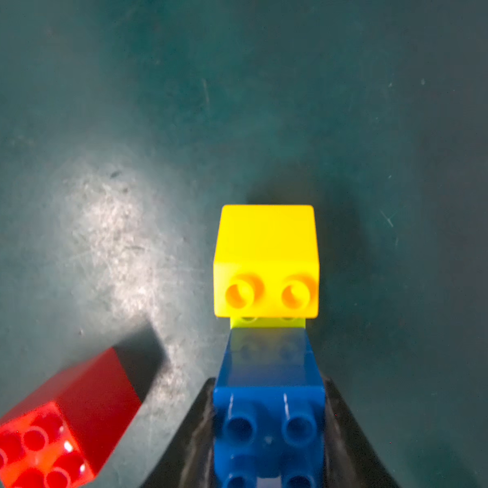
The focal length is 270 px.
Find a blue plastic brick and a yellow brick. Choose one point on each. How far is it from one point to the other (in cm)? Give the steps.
Blue plastic brick: at (269, 390), depth ≈ 7.6 cm
Yellow brick: at (267, 261), depth ≈ 9.1 cm
Gap across the image ≈ 3.3 cm
Depth gap = 9.1 − 7.6 = 1.5 cm
Total distance = √(gap across the image² + depth gap²) = √(3.3² + 1.5²) = 3.6 cm
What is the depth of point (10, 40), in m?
0.121
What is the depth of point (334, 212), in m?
0.132
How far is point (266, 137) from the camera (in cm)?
12.8
